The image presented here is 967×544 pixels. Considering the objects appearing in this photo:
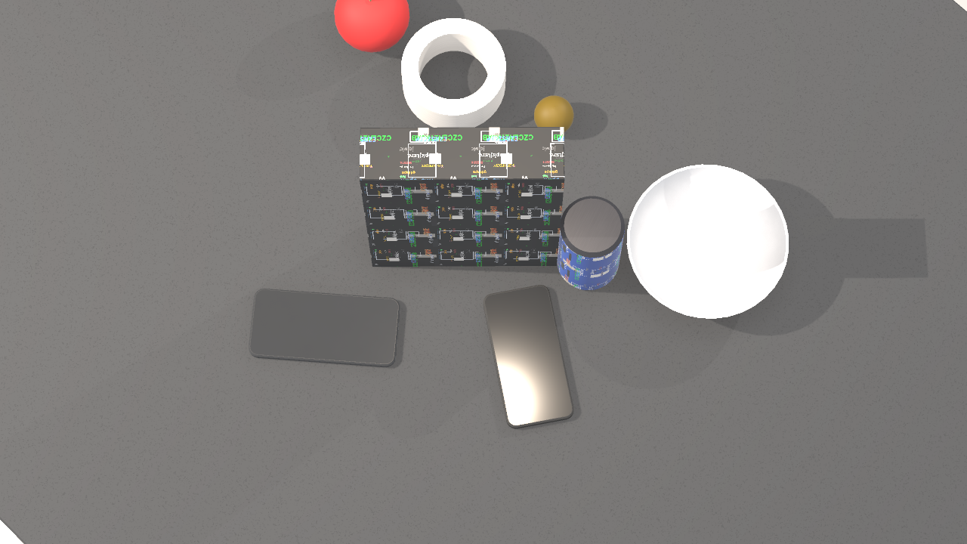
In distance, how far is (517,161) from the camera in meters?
2.31

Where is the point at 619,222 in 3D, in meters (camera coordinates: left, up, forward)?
(-0.138, 0.050, 2.457)

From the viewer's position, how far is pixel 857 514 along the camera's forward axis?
8.170 feet

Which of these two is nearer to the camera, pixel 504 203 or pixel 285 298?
pixel 504 203

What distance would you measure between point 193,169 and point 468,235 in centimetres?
33.4

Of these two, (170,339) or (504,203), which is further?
(170,339)

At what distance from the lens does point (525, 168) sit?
7.586 ft

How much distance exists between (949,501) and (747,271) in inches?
12.50

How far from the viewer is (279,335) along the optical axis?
8.333 ft

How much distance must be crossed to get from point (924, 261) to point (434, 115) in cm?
54.4

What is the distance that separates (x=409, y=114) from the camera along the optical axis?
8.606 feet

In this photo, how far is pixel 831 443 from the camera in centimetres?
251.3

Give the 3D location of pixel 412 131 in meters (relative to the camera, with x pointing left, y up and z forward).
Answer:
(0.068, 0.135, 2.324)

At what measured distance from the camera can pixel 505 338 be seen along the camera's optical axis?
2.54m

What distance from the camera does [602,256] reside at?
96.52 inches

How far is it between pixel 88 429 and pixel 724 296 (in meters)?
0.68
